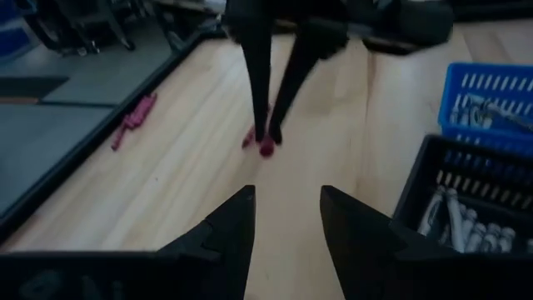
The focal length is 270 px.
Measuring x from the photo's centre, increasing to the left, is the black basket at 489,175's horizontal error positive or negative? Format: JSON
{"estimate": "negative"}
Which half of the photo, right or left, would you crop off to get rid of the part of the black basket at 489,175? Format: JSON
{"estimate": "right"}
